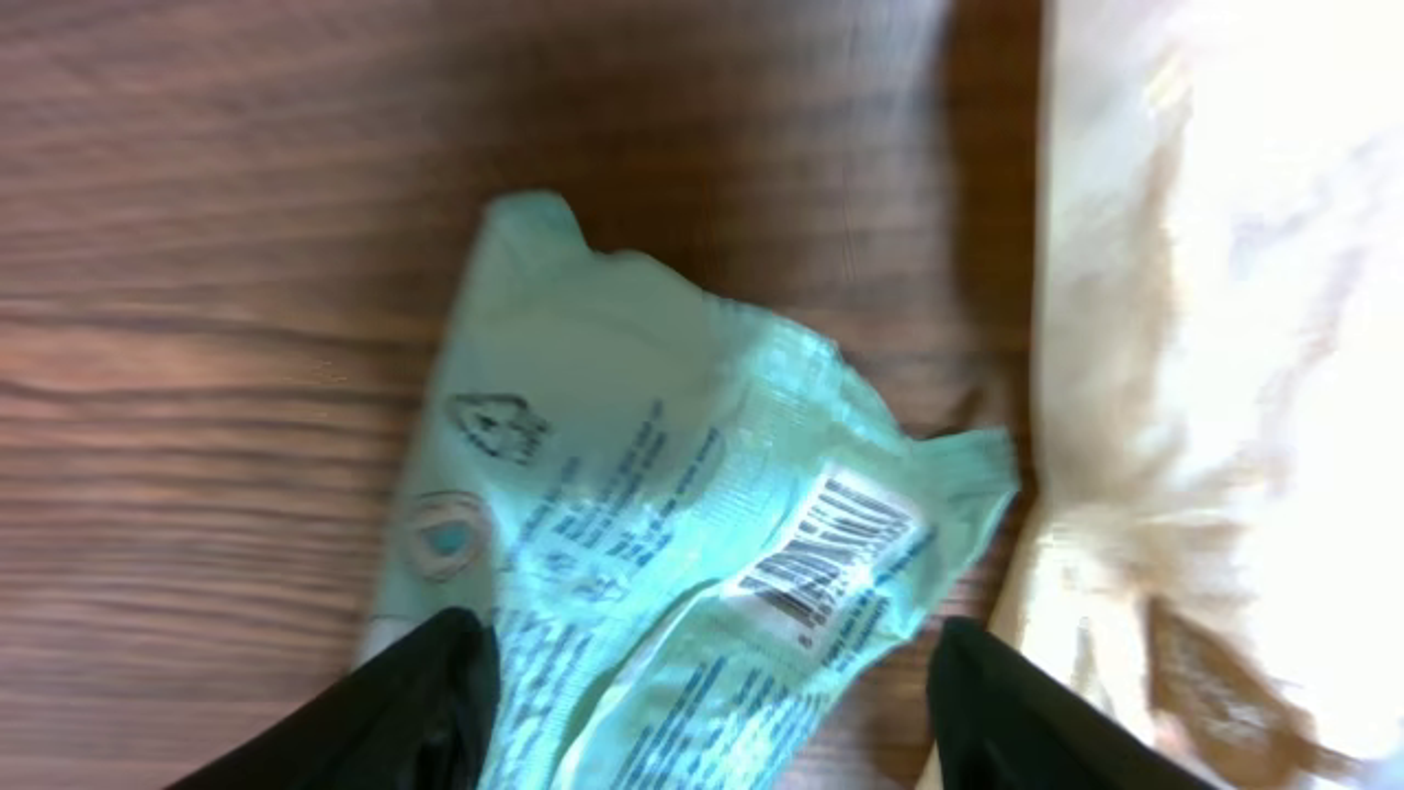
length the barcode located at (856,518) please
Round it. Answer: 3 cm
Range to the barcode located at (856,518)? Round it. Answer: 10 cm
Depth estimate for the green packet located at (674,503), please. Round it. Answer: 10 cm
